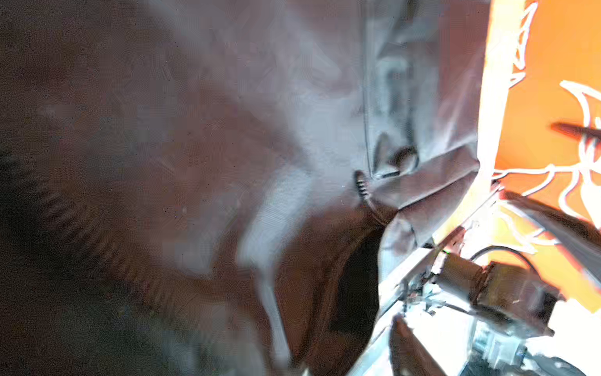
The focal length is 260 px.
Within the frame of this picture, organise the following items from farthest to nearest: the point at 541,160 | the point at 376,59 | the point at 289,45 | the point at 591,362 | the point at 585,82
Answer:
the point at 541,160, the point at 585,82, the point at 591,362, the point at 376,59, the point at 289,45

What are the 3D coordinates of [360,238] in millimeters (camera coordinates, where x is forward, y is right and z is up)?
(221, 50, -39)

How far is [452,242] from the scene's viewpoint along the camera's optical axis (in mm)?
469

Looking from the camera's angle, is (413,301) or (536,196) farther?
(536,196)

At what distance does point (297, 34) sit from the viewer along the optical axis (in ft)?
0.467

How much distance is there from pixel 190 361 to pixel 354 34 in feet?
0.596

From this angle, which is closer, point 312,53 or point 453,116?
point 312,53

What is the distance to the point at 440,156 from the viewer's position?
0.273 m

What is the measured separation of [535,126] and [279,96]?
0.655 m

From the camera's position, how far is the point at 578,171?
20.47 inches

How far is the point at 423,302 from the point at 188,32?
0.483 metres

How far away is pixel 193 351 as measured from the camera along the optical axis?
12.8cm

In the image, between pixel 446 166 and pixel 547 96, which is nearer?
pixel 446 166

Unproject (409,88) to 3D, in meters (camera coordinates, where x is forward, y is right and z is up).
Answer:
(0.212, 0.089, 0.076)

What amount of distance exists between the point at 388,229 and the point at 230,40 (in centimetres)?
17.7

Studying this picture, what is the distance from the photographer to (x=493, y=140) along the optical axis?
0.506 m

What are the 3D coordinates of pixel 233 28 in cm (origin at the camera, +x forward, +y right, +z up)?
(11.8, -3.0, 6.7)

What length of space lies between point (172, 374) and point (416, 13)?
0.255 m

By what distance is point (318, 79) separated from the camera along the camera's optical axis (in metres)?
0.159

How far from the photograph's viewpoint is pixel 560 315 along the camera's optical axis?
1.080ft

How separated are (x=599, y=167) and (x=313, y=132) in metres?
0.659

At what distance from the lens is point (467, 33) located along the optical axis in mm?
244

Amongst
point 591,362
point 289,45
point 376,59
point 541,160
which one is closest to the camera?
point 289,45
